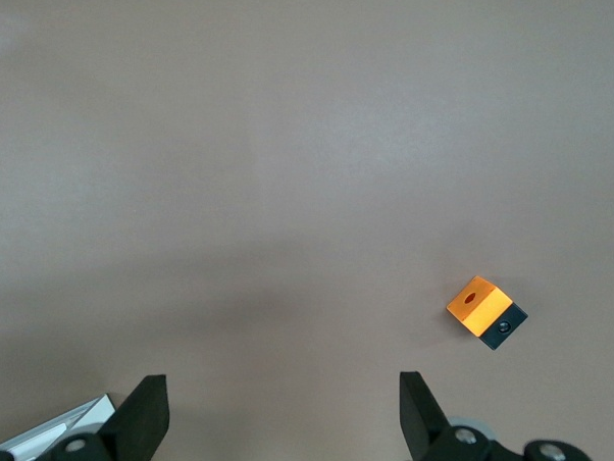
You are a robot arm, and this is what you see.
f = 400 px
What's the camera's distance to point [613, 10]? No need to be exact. roughly 57 cm
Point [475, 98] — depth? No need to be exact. roughly 59 cm
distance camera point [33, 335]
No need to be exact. roughly 66 cm
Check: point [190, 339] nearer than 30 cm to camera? no
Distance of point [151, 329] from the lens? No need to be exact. roughly 65 cm
